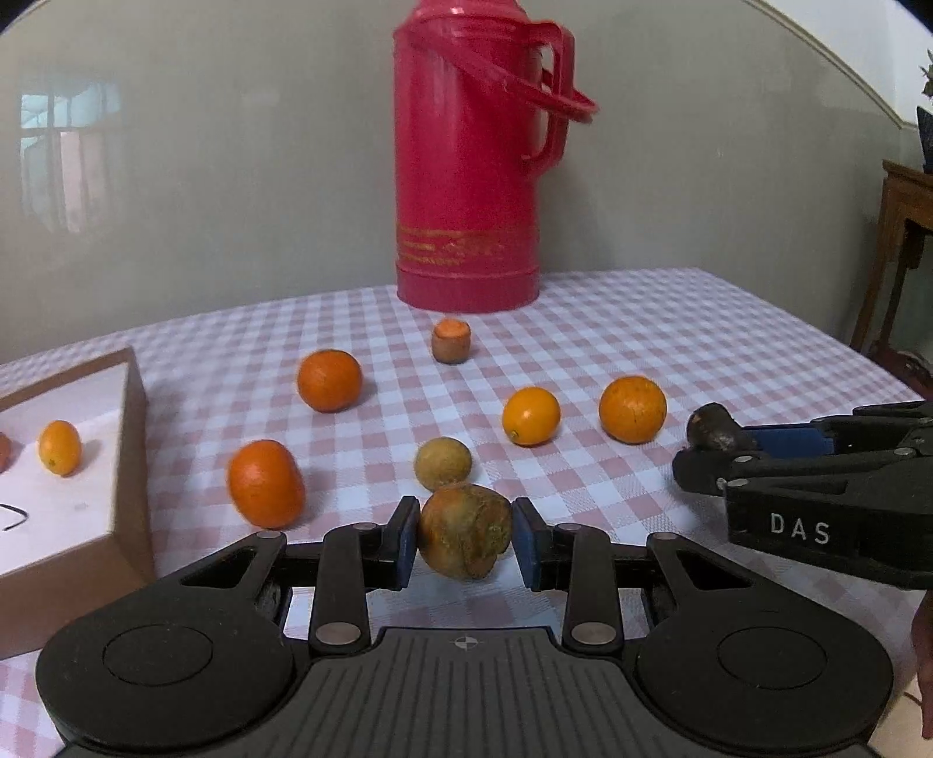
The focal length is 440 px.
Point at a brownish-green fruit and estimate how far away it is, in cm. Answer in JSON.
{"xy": [442, 462], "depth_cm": 19.5}
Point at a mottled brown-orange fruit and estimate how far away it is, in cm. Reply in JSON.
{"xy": [465, 527], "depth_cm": 13.3}
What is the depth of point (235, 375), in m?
0.31
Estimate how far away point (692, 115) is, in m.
0.49
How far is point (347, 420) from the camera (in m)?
0.26
